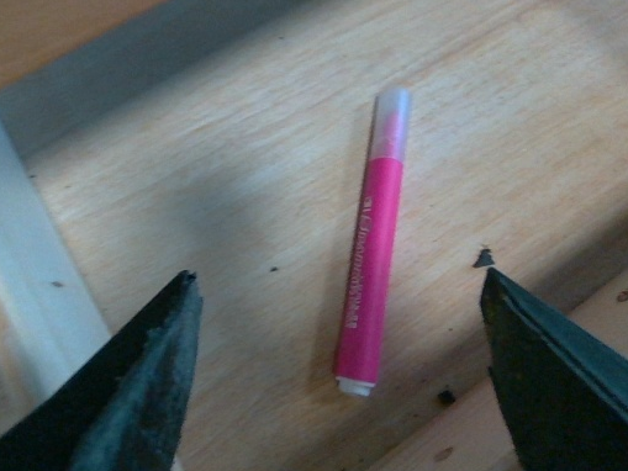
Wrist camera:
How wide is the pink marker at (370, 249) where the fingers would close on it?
1.7 centimeters
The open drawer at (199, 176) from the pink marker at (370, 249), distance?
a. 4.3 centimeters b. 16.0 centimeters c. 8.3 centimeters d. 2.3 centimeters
c. 8.3 centimeters
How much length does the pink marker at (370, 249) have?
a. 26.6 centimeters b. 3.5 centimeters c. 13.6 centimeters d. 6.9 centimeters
c. 13.6 centimeters
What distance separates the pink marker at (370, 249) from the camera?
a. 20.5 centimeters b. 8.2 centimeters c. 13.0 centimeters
a. 20.5 centimeters
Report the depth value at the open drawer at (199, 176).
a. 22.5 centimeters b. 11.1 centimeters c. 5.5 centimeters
a. 22.5 centimeters
